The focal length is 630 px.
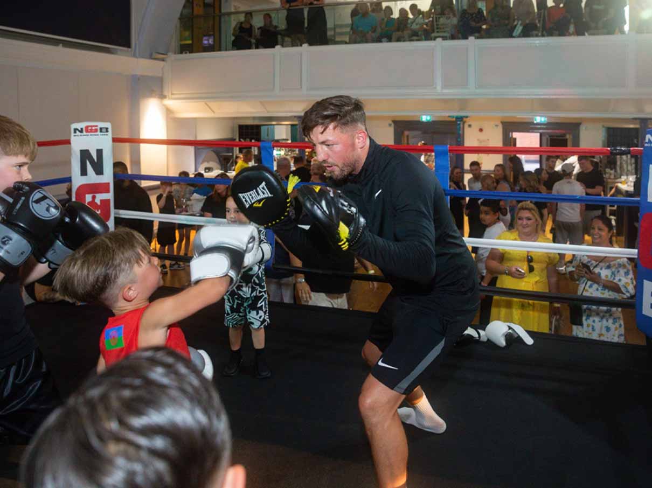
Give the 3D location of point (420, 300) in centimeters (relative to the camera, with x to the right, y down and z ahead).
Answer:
(27, 16, 182)

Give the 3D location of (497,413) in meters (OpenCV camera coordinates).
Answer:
(0.64, 0.64, 2.36)

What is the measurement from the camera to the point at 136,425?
0.48 m

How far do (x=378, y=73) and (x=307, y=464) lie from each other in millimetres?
7129

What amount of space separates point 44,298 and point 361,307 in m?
2.18

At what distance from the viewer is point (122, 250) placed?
1426 mm

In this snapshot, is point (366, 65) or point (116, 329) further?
point (366, 65)

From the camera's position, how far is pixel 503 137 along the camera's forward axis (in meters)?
10.9

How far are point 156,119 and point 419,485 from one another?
8225 mm

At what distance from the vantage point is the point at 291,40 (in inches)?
358

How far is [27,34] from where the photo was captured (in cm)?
661

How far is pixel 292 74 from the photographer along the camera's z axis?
28.9 feet

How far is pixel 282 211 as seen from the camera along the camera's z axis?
1661mm

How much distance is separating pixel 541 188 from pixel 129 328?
17.5 ft

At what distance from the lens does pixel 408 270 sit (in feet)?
4.98

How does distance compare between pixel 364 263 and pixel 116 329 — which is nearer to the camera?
pixel 116 329

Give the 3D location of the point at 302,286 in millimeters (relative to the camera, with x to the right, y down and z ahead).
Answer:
(-132, 238, 3555)

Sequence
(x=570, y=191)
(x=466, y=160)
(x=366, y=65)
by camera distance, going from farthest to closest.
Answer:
(x=466, y=160) > (x=366, y=65) > (x=570, y=191)

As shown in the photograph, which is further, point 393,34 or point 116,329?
point 393,34

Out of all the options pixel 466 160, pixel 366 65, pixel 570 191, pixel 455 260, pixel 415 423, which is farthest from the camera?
pixel 466 160

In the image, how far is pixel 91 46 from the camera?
7.73 meters

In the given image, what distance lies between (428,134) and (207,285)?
10.4m

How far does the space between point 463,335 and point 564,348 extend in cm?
47
